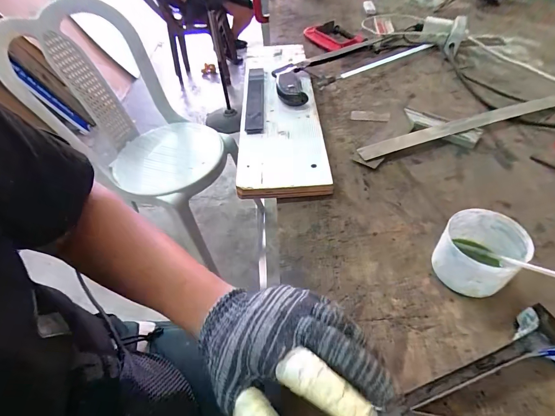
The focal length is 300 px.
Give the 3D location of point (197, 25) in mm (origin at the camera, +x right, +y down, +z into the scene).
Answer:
(-596, -1362, 2226)

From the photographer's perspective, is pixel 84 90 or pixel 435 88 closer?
pixel 435 88

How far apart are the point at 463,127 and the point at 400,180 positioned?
0.141 metres

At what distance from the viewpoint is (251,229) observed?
4.351ft

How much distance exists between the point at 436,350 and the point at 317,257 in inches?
5.26

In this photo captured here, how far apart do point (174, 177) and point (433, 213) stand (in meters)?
0.911

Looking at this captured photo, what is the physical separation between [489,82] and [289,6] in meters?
0.699

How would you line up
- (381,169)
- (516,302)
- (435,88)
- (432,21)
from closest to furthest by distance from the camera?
(516,302) < (381,169) < (435,88) < (432,21)

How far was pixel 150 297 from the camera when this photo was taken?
303mm

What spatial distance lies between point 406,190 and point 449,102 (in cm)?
23.9

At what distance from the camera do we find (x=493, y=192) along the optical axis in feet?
1.196

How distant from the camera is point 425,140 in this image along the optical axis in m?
0.426

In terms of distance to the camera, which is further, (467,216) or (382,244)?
(382,244)

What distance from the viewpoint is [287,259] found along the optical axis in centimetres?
32.8

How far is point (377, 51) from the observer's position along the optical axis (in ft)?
2.095

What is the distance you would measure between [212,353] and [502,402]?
8.97 inches

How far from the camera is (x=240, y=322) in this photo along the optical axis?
243mm

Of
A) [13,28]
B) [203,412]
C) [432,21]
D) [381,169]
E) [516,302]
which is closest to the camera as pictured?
[516,302]

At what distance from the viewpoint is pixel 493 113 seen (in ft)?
1.464

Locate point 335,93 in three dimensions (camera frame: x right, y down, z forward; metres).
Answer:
(0.108, -0.211, 0.552)

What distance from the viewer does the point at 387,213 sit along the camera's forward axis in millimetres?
355

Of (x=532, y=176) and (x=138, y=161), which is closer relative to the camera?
(x=532, y=176)

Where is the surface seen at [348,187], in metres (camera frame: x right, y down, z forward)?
(0.092, -0.027, 0.390)
